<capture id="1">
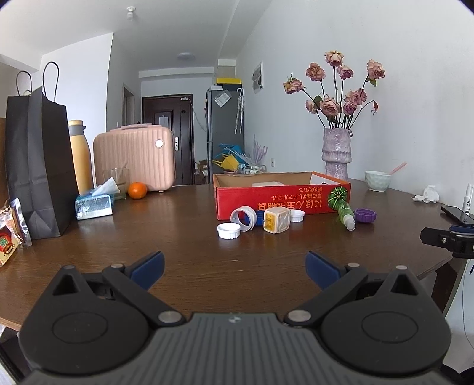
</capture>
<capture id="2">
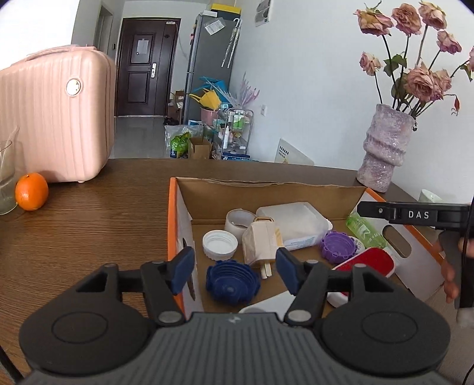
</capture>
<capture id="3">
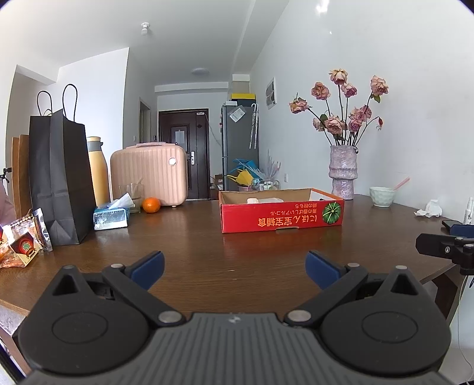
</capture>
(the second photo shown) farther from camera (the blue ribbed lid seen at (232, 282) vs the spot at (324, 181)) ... The spot at (324, 181)
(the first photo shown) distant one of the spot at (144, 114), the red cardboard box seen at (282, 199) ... The spot at (144, 114)
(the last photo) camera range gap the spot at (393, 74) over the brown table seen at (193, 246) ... 23.6 cm
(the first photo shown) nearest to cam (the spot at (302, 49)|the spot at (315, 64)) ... The spot at (315, 64)
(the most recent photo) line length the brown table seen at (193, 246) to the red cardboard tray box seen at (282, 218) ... 22.6 cm
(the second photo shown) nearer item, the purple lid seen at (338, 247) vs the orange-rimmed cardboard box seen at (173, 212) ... The orange-rimmed cardboard box
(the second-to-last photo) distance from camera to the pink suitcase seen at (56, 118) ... 25.1 cm
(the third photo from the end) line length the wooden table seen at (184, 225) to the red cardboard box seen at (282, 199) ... 21.8 cm
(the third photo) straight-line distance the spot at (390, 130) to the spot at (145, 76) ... 417.8 cm
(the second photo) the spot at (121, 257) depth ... 22.5 cm
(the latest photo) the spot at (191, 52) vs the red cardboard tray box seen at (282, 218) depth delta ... 242.3 cm
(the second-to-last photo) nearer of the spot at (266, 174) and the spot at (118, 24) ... The spot at (266, 174)
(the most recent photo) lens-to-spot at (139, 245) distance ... 44.9 cm
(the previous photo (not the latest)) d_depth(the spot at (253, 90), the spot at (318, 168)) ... 136.5 cm
